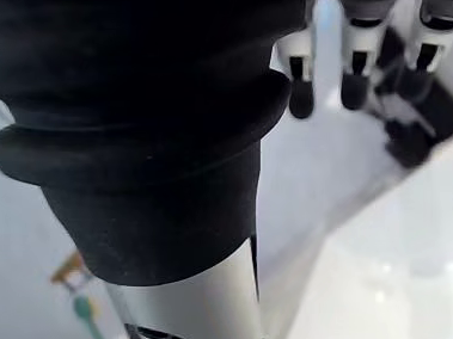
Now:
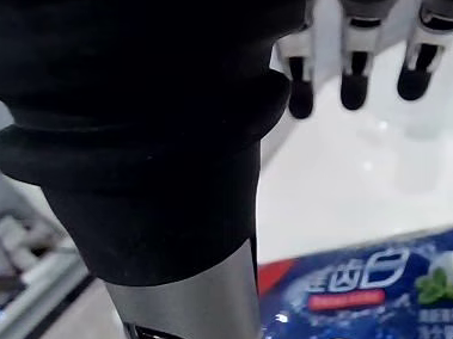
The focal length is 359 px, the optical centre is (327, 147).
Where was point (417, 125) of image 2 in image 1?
[422, 260]
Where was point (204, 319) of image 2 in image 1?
on the gripper
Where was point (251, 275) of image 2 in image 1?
on the gripper
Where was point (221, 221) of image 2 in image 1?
on the gripper
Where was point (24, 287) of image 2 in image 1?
out of view
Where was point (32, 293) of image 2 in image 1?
out of view
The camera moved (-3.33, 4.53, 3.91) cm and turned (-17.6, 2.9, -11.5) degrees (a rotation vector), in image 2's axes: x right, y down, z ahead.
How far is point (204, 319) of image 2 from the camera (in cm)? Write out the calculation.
In image 1: it moves with the camera, so can't triangulate
Estimated depth ≈ 6.8 cm
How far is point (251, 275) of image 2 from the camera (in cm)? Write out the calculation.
In image 1: it moves with the camera, so can't triangulate
Estimated depth ≈ 7.3 cm
